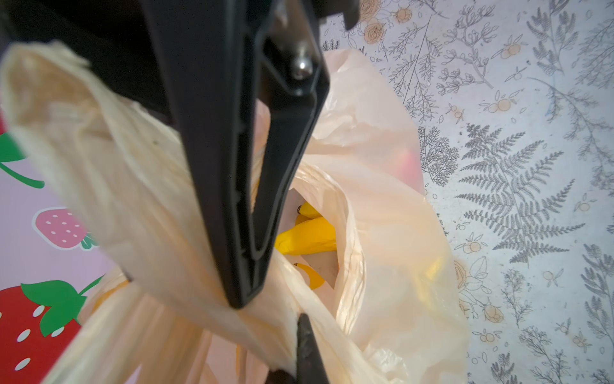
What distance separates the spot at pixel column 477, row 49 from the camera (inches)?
approx. 10.1in

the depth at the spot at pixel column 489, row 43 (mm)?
approx. 252mm

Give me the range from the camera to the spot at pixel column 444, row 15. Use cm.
approx. 27.1cm

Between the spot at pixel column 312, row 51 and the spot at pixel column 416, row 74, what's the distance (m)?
approx. 0.289m

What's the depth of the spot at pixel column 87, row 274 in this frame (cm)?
approx. 39.1cm

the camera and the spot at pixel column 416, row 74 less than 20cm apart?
no

